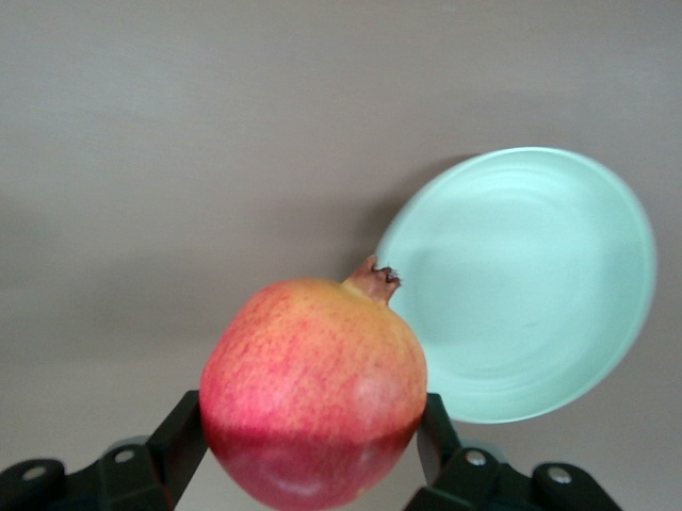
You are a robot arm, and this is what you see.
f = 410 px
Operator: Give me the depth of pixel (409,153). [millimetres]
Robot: about 308 millimetres
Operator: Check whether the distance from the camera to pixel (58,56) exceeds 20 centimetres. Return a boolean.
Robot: true
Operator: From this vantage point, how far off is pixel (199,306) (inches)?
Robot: about 12.7 inches
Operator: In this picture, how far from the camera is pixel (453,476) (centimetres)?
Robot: about 10.1 centimetres
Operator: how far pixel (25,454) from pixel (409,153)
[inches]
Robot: about 15.7 inches
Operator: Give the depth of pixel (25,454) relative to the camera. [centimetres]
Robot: about 34.2 centimetres
